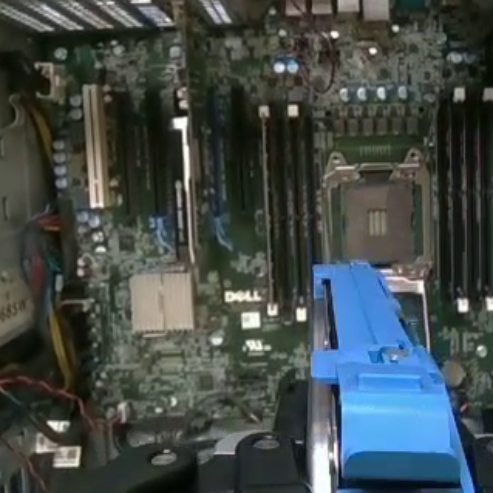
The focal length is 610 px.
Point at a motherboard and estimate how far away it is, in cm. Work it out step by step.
Position in the image: (231, 158)
Endpoints: (266, 19), (294, 369)
Size in pixels = √((294 − 266)² + (369 − 19)²) = 351 px
True size ≈ 25.5 cm
Depth = focal length × true size ÷ size in pixels = 610 × 25.5 ÷ 351 = 44.3 cm
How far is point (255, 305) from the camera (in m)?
0.452
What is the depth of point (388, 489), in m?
0.102
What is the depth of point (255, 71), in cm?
43.8
